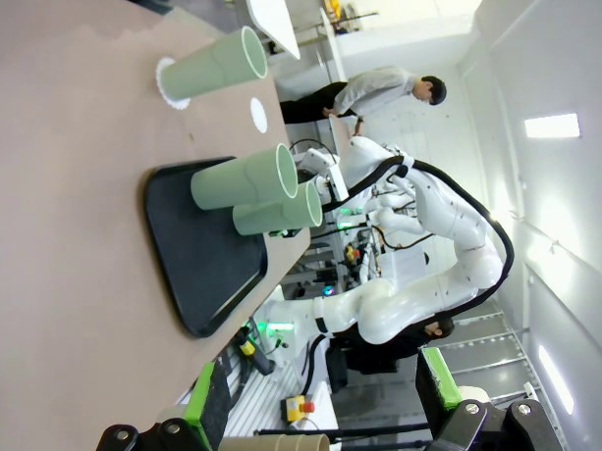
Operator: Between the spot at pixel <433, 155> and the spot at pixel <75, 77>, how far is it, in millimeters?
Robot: 5178mm
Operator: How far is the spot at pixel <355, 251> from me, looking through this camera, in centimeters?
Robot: 260.1cm
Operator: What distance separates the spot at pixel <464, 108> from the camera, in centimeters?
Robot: 462.2cm
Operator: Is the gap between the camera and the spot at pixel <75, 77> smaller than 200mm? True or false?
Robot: False
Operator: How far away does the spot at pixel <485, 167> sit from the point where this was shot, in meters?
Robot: 4.536m
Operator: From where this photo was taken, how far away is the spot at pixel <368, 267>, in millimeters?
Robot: 2663mm
